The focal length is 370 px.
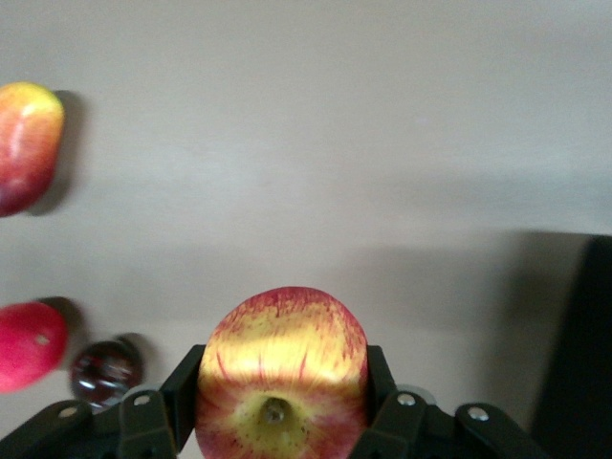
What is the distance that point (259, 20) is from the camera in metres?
0.30

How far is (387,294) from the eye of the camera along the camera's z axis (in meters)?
0.33

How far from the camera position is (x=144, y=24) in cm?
31.5

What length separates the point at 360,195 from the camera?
315 millimetres

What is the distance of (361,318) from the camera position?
0.33 meters

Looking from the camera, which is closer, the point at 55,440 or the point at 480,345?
the point at 55,440

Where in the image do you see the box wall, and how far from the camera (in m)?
[585, 355], 0.279 m

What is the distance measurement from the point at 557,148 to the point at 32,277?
1.596 feet

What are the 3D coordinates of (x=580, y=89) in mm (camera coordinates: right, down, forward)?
(213, -113, 288)

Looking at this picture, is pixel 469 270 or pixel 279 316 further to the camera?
pixel 469 270

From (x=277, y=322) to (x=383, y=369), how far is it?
4.2 centimetres

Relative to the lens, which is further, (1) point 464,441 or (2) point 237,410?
(2) point 237,410

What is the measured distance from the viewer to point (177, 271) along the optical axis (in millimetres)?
341

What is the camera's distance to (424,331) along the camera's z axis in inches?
12.84

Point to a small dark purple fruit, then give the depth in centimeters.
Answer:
[103, 367], 31.2 centimeters

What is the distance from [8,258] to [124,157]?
160 mm

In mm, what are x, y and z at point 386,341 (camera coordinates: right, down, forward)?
(69, 97, 331)

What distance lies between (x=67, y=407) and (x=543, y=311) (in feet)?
1.12

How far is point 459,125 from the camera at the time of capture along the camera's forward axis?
0.984ft
